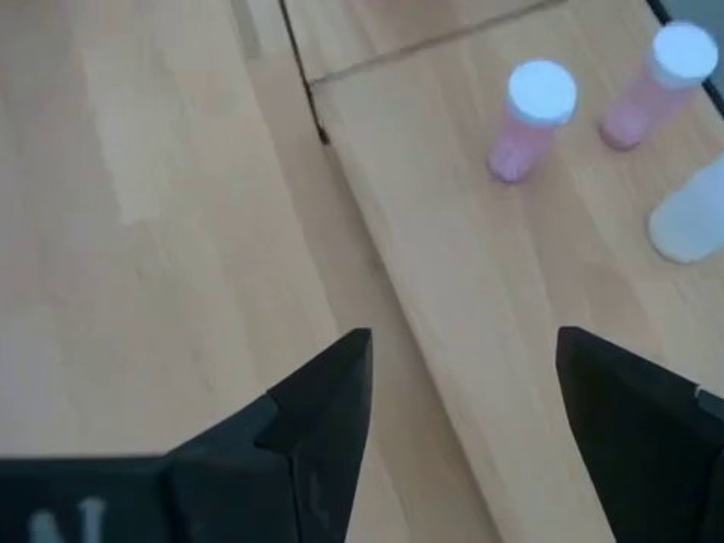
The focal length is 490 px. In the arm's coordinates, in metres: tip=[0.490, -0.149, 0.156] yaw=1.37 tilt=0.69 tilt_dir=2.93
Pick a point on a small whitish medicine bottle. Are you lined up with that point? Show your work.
Small whitish medicine bottle: pixel (542, 89)
Spot straight below the gripper: (439, 391)
Error right in the picture ≈ 0.037 m
Error up in the picture ≈ 0.108 m
Picture right, in the arm's axes = (cos(yaw), sin(yaw)) = (cos(1.37), sin(1.37)) = (0.199, 0.980)
Picture up, in the arm's axes = (-sin(yaw), cos(yaw)) = (-0.980, 0.199)
Move = error right × picture right + error up × picture up = 0.037 × (0.199, 0.980) + 0.108 × (-0.980, 0.199) = (-0.098, 0.058) m
Target = tip + move = (0.490, -0.149) + (-0.098, 0.058) = (0.392, -0.091) m
Distance to move = √((-0.098)² + 0.058²) = 0.114 m
Lined up (within 0.02 m)? 0.114 ≥ 0.02, so no
